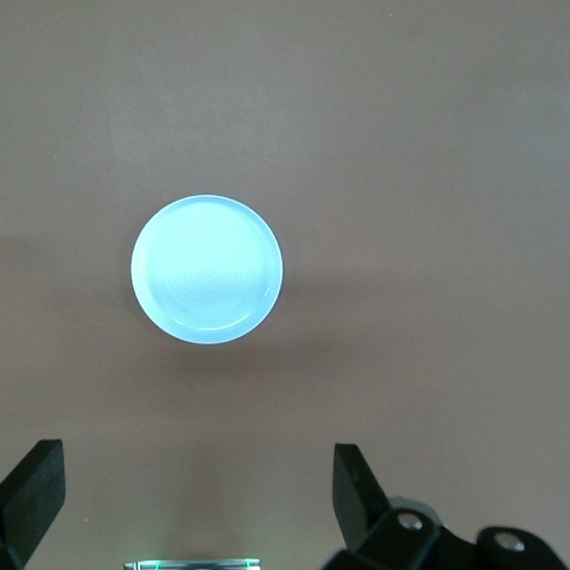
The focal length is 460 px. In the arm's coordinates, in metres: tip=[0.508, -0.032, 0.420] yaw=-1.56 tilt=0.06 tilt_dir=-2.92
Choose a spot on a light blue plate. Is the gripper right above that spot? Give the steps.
Light blue plate: pixel (208, 264)
Spot straight below the gripper: (217, 277)
Error right in the picture ~ -0.011 m
Error up in the picture ~ 0.016 m
Picture right, in the arm's axes = (cos(yaw), sin(yaw)) = (cos(-1.56), sin(-1.56)) = (0.011, -1.000)
Picture up, in the arm's axes = (-sin(yaw), cos(yaw)) = (1.000, 0.011)
Move = error right * picture right + error up * picture up = -0.011 * (0.011, -1.000) + 0.016 * (1.000, 0.011) = (0.016, 0.011) m
Target = tip + move = (0.508, -0.032) + (0.016, 0.011) = (0.524, -0.021) m
Length of the move = sqrt(0.016**2 + 0.011**2) = 0.019 m
Lined up (within 0.02 m)? 0.019 < 0.02, so yes
